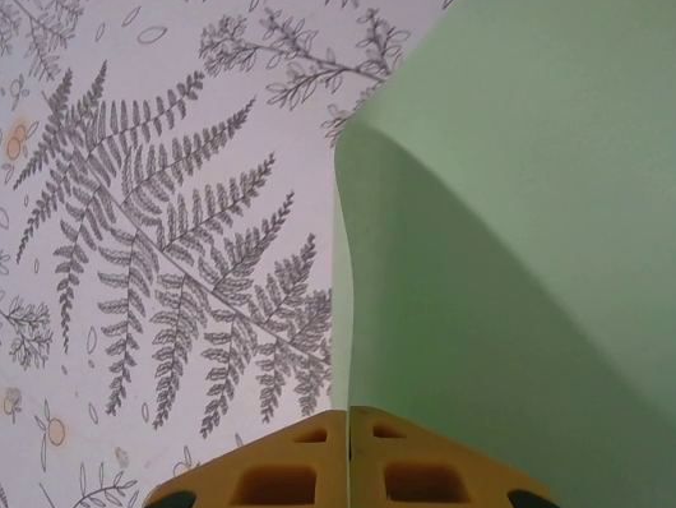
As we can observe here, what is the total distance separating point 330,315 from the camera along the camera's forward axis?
121 millimetres

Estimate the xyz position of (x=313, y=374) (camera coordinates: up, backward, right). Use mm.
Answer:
(-29, -122, -6)

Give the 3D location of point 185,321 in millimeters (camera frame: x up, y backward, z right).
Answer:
(-19, -143, -43)

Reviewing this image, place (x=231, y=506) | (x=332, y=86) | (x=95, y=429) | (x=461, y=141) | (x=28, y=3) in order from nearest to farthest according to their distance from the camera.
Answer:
(x=231, y=506) → (x=461, y=141) → (x=332, y=86) → (x=95, y=429) → (x=28, y=3)

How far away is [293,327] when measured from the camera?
12.5 cm

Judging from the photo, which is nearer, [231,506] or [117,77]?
[231,506]

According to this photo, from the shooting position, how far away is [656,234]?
0.069m

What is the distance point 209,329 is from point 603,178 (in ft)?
0.340

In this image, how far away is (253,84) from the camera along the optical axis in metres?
0.139

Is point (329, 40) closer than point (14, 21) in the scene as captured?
Yes

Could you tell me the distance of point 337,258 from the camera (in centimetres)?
12.2

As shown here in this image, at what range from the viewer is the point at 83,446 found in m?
0.158

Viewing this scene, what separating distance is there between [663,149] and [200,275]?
0.113 metres

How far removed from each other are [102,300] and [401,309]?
0.363ft

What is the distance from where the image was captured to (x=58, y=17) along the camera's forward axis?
187 mm

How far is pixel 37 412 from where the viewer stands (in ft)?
0.558

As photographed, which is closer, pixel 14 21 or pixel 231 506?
pixel 231 506

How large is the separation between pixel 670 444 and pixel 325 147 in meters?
0.093

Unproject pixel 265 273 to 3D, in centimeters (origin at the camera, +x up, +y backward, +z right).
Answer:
(-0.5, -13.1, -1.9)

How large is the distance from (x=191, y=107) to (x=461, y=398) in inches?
4.49

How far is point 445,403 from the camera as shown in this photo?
85mm

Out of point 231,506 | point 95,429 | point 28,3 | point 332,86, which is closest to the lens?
point 231,506
